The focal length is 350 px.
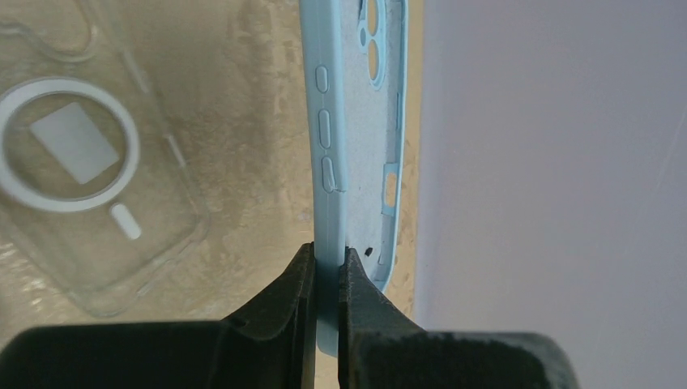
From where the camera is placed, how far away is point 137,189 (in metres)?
0.17

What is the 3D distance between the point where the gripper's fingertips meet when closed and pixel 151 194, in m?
0.10

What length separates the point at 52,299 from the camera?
0.16 m

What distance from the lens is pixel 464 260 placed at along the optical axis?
1.657 feet

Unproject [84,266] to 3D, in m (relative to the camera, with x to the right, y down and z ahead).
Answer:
(-0.126, 0.033, 0.164)

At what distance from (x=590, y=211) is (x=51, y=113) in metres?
0.46

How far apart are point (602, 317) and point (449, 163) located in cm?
26.1

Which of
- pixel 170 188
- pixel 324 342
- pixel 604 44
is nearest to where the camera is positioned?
pixel 324 342

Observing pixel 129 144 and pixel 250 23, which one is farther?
pixel 250 23

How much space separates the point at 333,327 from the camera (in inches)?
4.81

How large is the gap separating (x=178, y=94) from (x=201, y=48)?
0.092 feet

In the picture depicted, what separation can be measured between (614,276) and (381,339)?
47.0 cm

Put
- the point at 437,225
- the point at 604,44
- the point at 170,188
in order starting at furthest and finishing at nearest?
the point at 437,225 > the point at 604,44 > the point at 170,188

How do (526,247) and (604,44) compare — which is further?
(526,247)

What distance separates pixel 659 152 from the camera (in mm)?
322

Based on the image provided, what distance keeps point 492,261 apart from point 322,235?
1.379ft

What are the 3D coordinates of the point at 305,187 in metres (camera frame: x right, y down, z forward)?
(-0.035, -0.008, 0.280)

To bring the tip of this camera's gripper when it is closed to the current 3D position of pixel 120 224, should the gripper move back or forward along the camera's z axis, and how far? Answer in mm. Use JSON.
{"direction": "forward", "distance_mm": 24}

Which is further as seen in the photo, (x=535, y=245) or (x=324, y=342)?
(x=535, y=245)

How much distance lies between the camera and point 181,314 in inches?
8.42

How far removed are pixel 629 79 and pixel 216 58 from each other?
353 millimetres

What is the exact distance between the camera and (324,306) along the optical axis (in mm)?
124

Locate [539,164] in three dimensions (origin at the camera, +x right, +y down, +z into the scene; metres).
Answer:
(0.216, -0.037, 0.390)

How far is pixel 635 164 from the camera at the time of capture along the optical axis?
1.105ft

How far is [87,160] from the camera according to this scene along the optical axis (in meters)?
0.15

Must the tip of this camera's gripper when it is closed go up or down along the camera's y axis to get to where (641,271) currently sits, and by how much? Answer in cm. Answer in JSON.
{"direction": "down", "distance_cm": 5.6}

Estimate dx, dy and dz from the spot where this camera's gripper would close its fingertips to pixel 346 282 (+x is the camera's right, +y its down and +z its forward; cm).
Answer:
(0.7, 0.0, -4.7)
